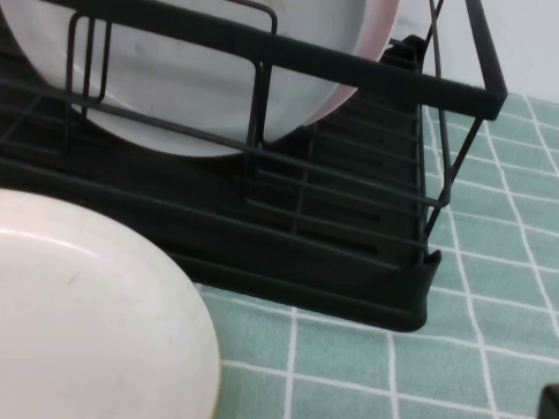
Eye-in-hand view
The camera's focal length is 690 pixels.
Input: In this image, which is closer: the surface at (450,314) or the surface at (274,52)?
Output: surface at (274,52)
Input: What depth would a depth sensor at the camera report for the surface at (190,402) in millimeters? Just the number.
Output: 260
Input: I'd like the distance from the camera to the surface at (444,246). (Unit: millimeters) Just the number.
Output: 389
